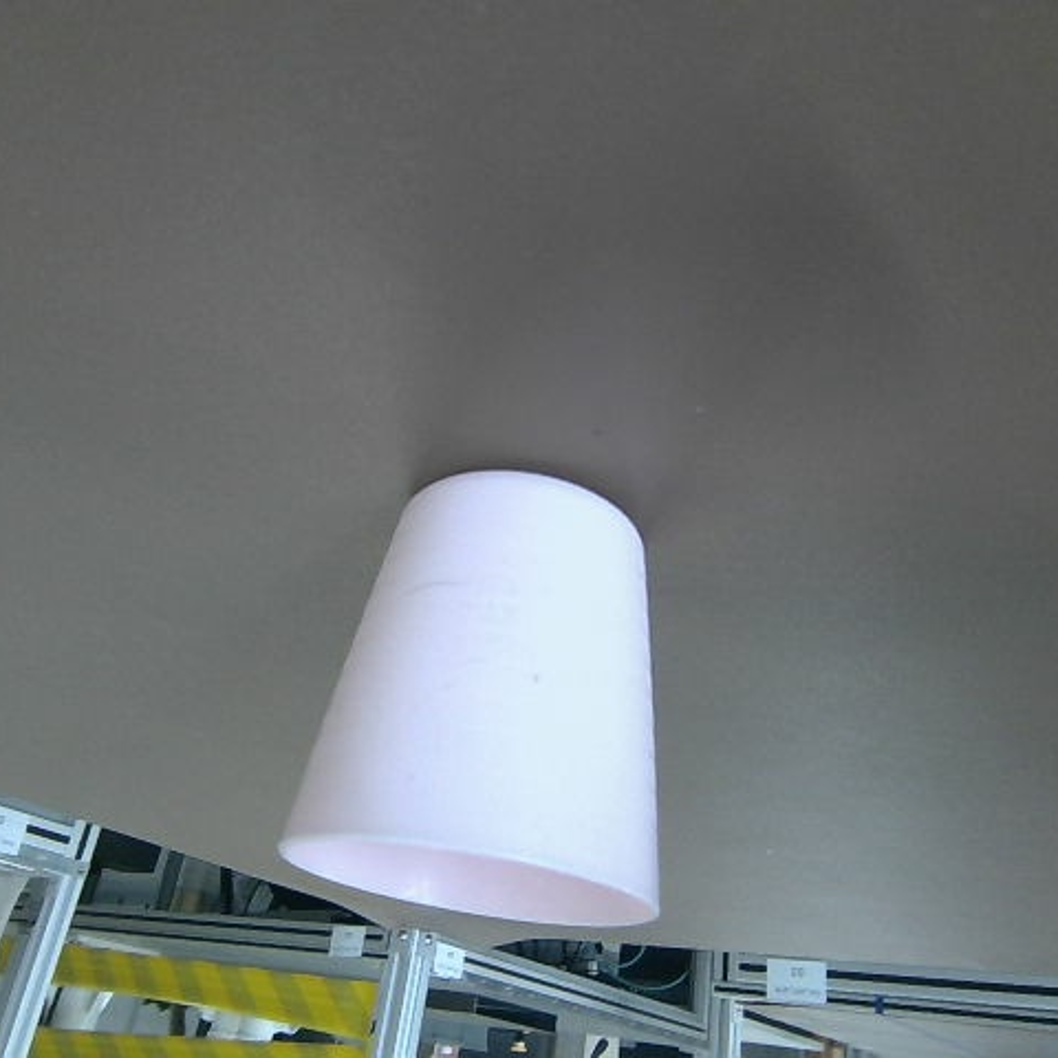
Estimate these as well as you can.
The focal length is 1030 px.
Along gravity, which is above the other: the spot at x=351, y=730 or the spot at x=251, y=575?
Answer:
It's the spot at x=351, y=730.
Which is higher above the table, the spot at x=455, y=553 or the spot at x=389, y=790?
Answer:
The spot at x=389, y=790 is higher.
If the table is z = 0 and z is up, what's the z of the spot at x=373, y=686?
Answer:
It's 5.5 cm up.
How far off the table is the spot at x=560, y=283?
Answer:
Its height is 0.0 cm.
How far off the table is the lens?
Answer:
It's 11.7 cm up.
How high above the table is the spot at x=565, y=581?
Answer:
It's 2.6 cm up.
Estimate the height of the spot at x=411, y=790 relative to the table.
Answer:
Its height is 7.6 cm.
